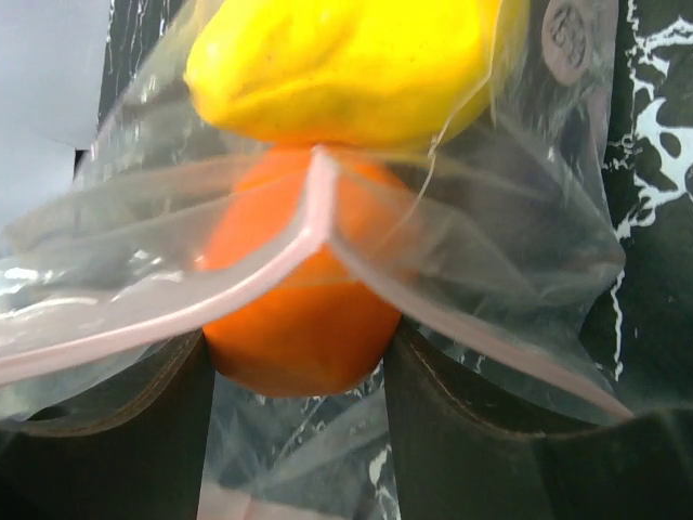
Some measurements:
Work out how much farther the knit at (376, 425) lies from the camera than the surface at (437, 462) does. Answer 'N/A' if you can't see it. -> N/A
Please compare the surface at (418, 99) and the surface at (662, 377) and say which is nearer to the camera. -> the surface at (418, 99)
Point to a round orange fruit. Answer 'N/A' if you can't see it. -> (302, 314)
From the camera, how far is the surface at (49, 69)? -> 22.2 in
